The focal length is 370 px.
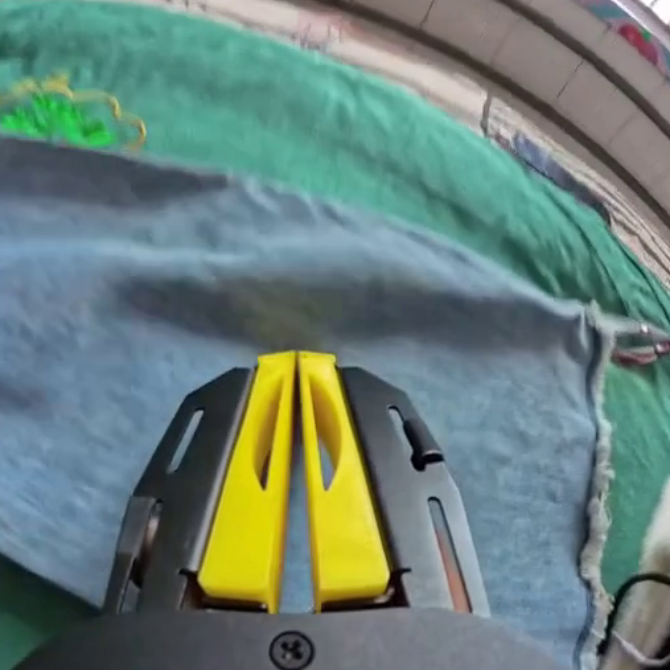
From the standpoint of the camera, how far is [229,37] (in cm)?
37.5

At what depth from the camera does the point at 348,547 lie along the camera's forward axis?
63mm

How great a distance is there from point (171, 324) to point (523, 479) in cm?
24.7

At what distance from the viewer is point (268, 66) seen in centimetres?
35.7

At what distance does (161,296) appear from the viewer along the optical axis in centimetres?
20.0

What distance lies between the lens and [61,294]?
0.588 feet

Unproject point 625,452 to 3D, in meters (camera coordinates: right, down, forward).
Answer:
(0.274, 0.102, 0.277)

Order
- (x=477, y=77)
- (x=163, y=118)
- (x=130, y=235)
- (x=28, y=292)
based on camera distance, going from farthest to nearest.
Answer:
(x=477, y=77), (x=163, y=118), (x=130, y=235), (x=28, y=292)

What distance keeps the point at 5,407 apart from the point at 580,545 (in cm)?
38.8

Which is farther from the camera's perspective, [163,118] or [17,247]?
[163,118]

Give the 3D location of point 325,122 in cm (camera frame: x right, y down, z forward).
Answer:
(-0.6, -20.7, 33.2)

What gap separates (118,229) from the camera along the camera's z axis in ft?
0.707

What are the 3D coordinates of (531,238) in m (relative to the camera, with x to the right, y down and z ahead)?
(0.204, -0.102, 0.352)

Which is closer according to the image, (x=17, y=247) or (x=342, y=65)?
(x=17, y=247)

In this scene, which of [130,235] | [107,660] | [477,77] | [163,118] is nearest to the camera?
[107,660]

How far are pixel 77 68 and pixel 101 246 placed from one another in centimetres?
30.6

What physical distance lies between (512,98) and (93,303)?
4.406 feet

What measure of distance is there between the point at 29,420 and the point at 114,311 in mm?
78

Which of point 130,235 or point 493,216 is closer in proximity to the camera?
point 130,235

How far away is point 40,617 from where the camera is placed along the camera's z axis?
0.107 m

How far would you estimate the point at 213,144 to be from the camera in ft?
0.917

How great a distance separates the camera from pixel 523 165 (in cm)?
42.5

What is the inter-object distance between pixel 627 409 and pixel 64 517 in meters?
0.456
